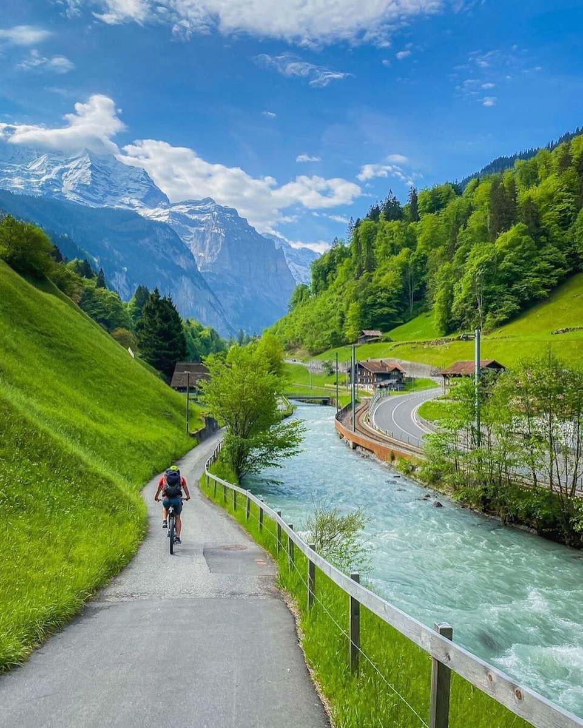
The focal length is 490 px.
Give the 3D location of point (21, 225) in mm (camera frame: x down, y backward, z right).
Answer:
(-16634, -58812, -32536)

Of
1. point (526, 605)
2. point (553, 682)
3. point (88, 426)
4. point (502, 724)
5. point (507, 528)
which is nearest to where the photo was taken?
point (502, 724)

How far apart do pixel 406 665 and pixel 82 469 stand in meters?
14.5

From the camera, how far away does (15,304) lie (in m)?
42.7

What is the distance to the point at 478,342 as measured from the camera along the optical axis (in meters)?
32.3

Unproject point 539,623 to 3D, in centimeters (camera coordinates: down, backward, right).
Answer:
(796, -1498, 760)

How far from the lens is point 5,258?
5662cm

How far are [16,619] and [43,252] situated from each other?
2454 inches

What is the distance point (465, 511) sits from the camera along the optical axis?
2852cm

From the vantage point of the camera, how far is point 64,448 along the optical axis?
18047 millimetres

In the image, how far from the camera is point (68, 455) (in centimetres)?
1761

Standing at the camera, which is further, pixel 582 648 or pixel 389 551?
pixel 389 551

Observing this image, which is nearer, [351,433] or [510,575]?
[510,575]

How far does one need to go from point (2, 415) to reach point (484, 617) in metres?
16.9

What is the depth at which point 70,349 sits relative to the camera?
143ft

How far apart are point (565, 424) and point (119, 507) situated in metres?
20.6

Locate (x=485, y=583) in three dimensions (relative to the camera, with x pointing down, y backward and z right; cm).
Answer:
(811, -1805, 716)

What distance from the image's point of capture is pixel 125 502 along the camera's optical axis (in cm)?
1802

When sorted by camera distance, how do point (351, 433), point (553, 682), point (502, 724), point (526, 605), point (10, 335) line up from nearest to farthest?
1. point (502, 724)
2. point (553, 682)
3. point (526, 605)
4. point (10, 335)
5. point (351, 433)

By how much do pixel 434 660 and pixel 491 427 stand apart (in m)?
25.8

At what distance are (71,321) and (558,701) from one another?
5107cm

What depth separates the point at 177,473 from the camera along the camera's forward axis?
14.7 meters

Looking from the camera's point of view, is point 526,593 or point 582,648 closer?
point 582,648
